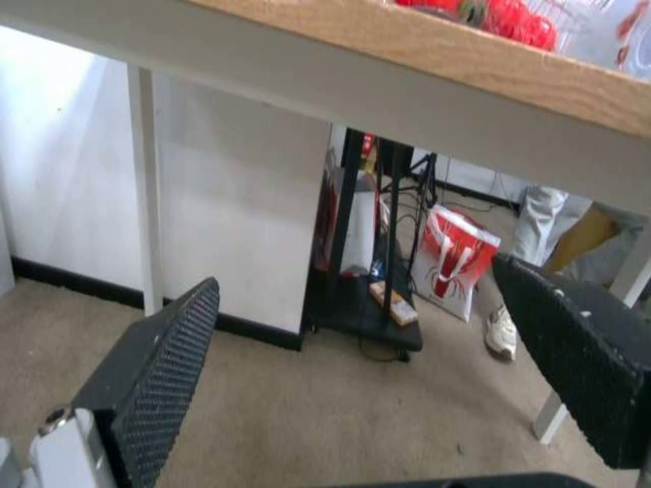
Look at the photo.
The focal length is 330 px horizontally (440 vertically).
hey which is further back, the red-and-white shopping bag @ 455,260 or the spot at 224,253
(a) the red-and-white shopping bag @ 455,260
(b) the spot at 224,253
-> a
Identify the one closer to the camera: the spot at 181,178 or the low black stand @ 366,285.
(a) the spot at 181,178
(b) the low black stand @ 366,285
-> a
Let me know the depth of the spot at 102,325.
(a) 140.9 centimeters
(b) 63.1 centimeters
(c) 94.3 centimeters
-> c
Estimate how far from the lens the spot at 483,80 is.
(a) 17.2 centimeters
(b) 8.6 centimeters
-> a
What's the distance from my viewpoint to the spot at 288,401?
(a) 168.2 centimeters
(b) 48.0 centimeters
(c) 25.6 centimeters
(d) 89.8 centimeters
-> d
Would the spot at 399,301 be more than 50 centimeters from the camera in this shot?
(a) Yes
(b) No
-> a
